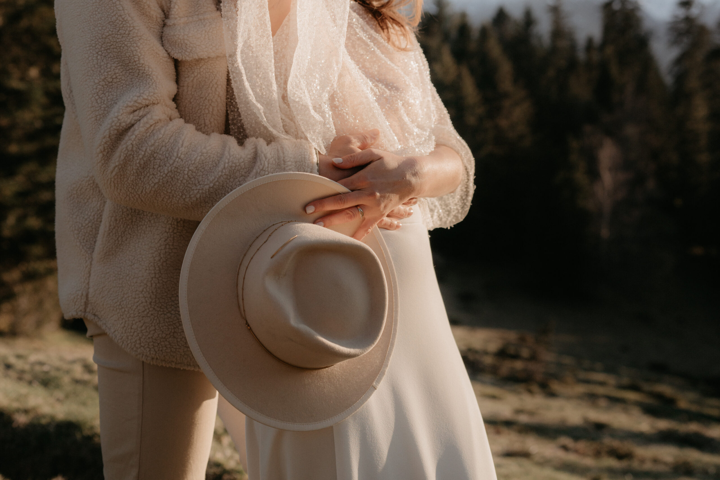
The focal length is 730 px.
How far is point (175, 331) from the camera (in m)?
1.100
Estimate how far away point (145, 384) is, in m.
1.103
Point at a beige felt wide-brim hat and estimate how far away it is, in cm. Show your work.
Pixel: (287, 304)
Endpoints: (251, 181), (326, 425)
Size in pixels = √((326 - 251)² + (425 - 181)²) = 255 px
Actual size ≈ 35.0 cm
Distance = focal length × actual size / size in pixels = 730 × 35.0 / 255 = 100.2 cm
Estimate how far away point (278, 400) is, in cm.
101.4
